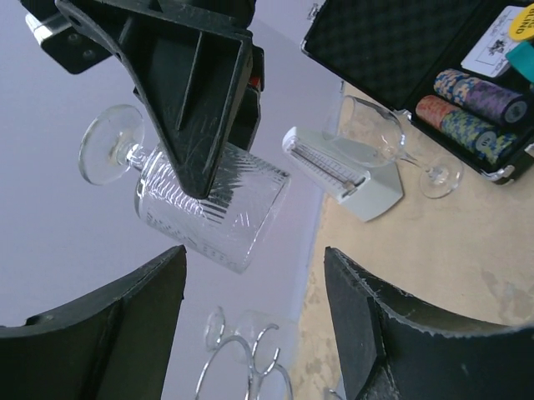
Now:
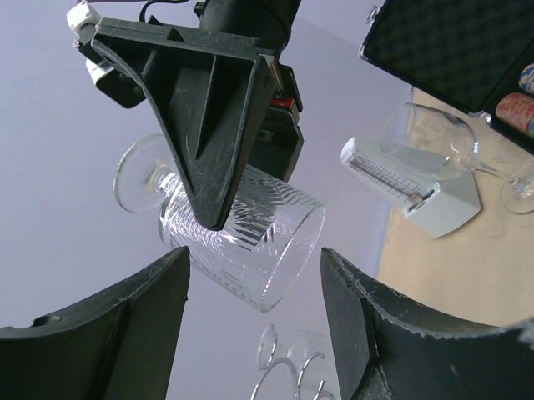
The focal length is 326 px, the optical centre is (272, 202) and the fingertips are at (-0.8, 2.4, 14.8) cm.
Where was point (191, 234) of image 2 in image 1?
[174, 205]
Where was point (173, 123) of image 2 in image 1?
[153, 94]
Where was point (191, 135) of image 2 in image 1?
[173, 107]
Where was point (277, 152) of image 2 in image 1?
[237, 129]
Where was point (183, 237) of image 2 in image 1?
[163, 209]
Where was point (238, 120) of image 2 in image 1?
[223, 96]
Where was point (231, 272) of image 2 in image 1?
[212, 242]
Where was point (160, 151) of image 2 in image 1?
[125, 122]
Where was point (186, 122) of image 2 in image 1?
[166, 93]
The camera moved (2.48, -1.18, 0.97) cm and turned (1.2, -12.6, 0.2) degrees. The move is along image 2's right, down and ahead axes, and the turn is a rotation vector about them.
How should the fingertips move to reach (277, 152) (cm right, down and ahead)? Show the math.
Same point in image 1: (237, 129)
Lens distortion: small
Without the rotation = (237, 129) rotated by (-1.2, 12.6, -0.2) degrees = (309, 136)
Shift in x = 309 - 277 = 32 px
Pixels from centre = 309 - 272 = 37 px
Depth = (focal length × move right - pixels from centre × move ahead) / shift = (326 × 2.48 - 37 × 0.97) / 32 = (808.48 - 35.89) / 32 = 772.59 / 32 = 24.1 cm
Right of the camera = (x - centre x) × depth / focal length = (277 - 272) × 24.1 / 326 = 0.4 cm
Down from the camera = (y - centre y) × depth / focal length = (152 - 202) × 24.1 / 326 = -3.7 cm
From the fingertips = (right, down, depth) - fingertips = (0.4, -3.7, 24.1) - (-0.8, 2.4, 14.8) = (1.2, -6.1, 9.3) cm
Between the fingers? no
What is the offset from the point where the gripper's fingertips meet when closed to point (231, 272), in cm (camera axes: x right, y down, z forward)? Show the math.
Same point in image 1: (212, 242)
Lens distortion: small
Without the rotation = (212, 242) rotated by (-1.2, 12.6, -0.2) degrees = (284, 248)
Shift in x = 284 - 231 = 53 px
Pixels from centre = 284 - 272 = 12 px
Depth = (focal length × move right - pixels from centre × move ahead) / shift = (326 × 2.48 - 12 × 0.97) / 53 = (808.48 - 11.64) / 53 = 796.84 / 53 = 15.0 cm
Right of the camera = (x - centre x) × depth / focal length = (231 - 272) × 15.0 / 326 = -1.9 cm
Down from the camera = (y - centre y) × depth / focal length = (272 - 202) × 15.0 / 326 = 3.2 cm
From the fingertips = (right, down, depth) - fingertips = (-1.9, 3.2, 15.0) - (-0.8, 2.4, 14.8) = (-1.1, 0.8, 0.2) cm
Between the fingers? yes
